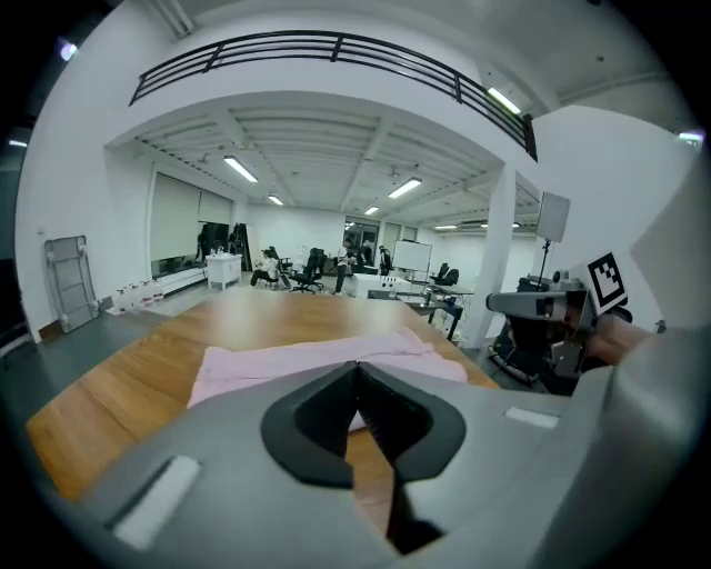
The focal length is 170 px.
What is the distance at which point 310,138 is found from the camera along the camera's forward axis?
78.91 inches

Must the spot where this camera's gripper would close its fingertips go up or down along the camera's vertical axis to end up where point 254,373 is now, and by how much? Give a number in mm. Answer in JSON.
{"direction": "down", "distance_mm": 138}

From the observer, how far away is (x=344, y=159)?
8.591ft

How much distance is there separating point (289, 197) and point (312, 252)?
2.499 m

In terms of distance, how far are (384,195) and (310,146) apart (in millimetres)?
2647

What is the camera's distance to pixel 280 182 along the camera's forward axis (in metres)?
3.861

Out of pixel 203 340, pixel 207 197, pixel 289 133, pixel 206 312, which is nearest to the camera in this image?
pixel 203 340

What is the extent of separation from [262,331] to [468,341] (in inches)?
91.74

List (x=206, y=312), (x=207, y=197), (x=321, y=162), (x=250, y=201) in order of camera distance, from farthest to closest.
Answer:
(x=250, y=201) → (x=207, y=197) → (x=321, y=162) → (x=206, y=312)

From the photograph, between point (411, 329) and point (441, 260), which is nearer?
point (411, 329)

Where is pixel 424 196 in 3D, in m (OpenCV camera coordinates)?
(1.871, -2.211, 3.875)

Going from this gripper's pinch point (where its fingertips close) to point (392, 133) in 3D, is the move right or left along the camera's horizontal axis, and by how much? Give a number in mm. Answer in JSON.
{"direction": "right", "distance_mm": 514}

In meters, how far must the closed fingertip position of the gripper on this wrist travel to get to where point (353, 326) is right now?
0.501

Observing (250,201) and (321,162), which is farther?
(250,201)

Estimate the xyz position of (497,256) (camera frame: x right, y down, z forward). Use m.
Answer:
(1.668, -0.291, 1.574)

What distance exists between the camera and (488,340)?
6.561 feet

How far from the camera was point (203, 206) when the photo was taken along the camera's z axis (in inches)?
138.47

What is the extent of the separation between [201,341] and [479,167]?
346.6 centimetres

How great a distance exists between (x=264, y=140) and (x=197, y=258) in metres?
3.743

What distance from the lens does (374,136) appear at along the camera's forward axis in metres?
1.733

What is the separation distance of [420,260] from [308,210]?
412.2 cm

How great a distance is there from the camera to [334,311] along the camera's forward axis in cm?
70.8

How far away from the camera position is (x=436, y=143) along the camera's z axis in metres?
1.736

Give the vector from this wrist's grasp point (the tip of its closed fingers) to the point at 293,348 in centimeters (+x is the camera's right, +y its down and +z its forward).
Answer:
(-15.5, 11.4, 28.0)

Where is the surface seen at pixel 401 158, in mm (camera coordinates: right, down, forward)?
(798, -2009, 2317)

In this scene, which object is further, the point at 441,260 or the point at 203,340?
the point at 441,260

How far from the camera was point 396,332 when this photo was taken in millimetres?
548
